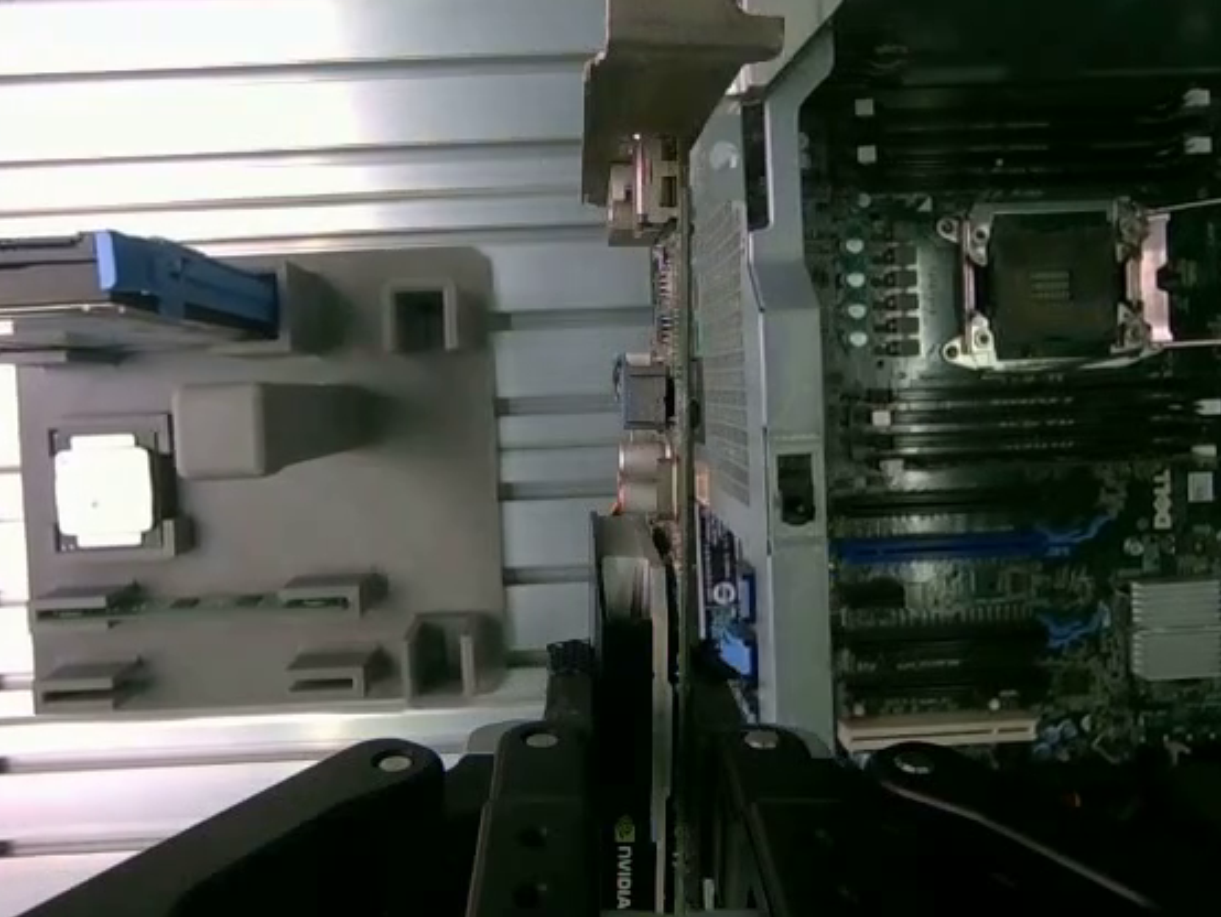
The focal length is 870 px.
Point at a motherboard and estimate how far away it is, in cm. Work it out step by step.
Position in the image: (1056, 281)
Edges: (1053, 84), (1053, 759)
Span in pixels = 759 - 84 = 675 px
Real span ≈ 30.5 cm
Depth = focal length × real span / span in pixels = 870 × 30.5 / 675 = 39.3 cm
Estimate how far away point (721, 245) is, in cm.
30.0
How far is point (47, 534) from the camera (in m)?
0.393
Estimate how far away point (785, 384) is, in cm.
24.0
